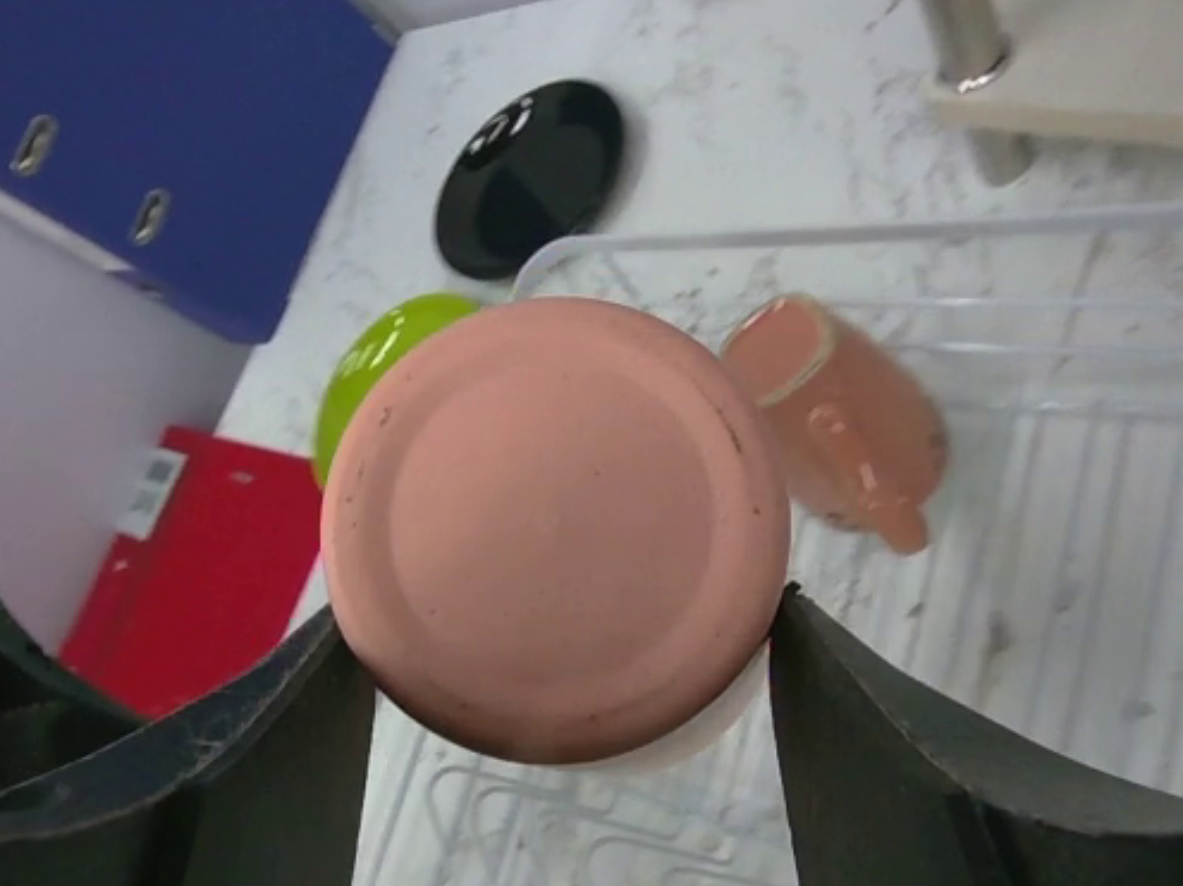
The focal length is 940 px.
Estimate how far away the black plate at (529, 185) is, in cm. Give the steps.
True size ≈ 14.1 cm
Edge pixels: (438, 236), (619, 120)
Size in the image = sqrt((619 - 438)^2 + (236 - 120)^2) = 215 px
Depth = focal length * true size / size in the image = 940 * 14.1 / 215 = 61.6 cm
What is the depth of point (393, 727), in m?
0.509
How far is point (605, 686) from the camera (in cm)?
11.7
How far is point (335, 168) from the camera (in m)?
0.753
